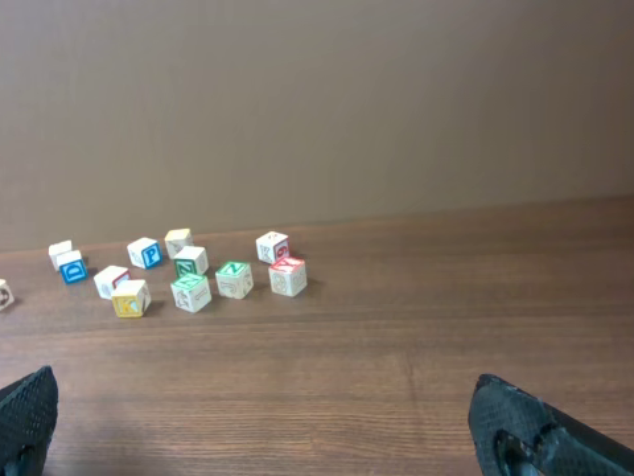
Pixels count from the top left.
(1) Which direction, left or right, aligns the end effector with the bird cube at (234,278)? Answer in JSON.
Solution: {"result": "left"}
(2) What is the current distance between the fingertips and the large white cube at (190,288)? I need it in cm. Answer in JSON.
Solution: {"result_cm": 37.2}
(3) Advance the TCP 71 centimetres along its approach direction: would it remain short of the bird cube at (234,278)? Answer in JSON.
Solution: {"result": false}
